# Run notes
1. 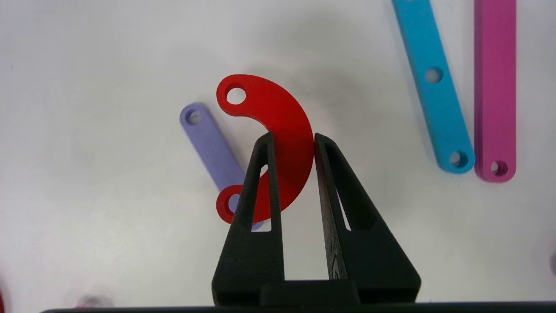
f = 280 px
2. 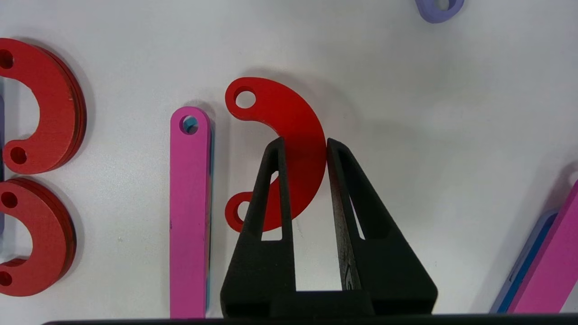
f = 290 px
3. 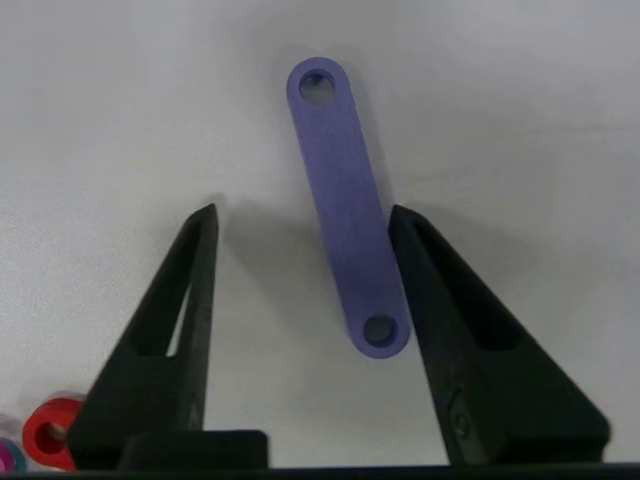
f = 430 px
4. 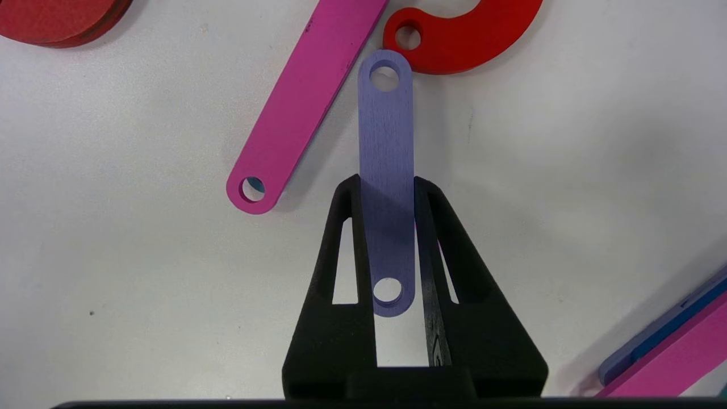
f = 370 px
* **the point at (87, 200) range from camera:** 5.8 in.
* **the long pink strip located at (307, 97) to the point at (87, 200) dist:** 4.0 in.
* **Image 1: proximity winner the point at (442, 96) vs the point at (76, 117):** The point at (442, 96).
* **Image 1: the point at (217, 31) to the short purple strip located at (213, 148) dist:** 3.1 in.
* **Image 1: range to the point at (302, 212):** 7.0 in.
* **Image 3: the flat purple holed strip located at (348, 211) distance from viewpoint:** 4.9 in.
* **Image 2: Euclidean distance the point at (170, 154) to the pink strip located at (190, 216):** 1.4 in.
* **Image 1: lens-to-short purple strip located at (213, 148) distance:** 7.0 in.
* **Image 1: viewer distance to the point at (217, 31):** 7.4 in.
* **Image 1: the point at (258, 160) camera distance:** 4.5 in.
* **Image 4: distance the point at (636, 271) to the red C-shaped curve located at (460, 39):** 4.7 in.
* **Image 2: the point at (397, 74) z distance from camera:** 5.7 in.
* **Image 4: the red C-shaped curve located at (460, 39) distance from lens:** 5.1 in.
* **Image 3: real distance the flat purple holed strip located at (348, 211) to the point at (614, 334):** 3.6 in.
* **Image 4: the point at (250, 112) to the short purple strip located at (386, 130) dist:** 2.3 in.
